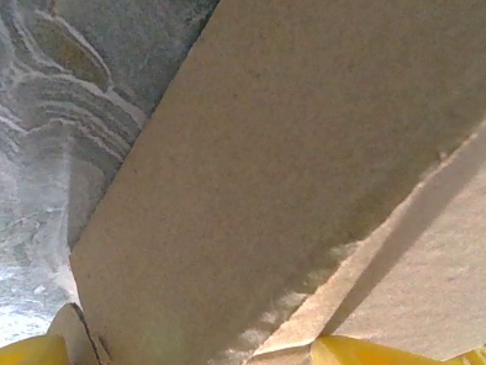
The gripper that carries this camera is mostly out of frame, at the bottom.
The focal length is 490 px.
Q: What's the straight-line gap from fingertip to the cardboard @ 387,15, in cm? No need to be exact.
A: 7 centimeters
